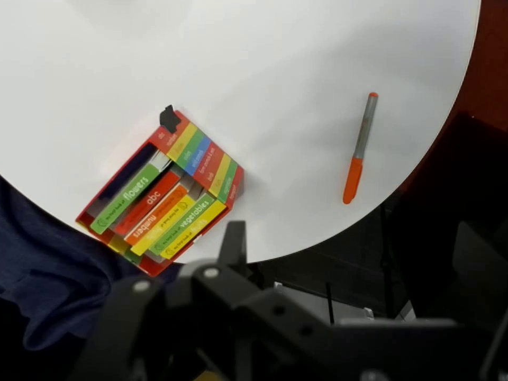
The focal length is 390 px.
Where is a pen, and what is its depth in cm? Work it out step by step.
Location: (361, 147)
Edge pixels: (347, 203), (374, 92)
Span in pixels = sqrt((374 - 347)^2 + (203 - 92)^2) = 114 px
Actual span: about 13.7 cm
Depth = focal length * actual span / span in pixels = 390 * 13.7 / 114 = 46.9 cm
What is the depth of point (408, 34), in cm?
39.8
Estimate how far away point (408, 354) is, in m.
0.086
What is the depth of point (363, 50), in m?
0.405
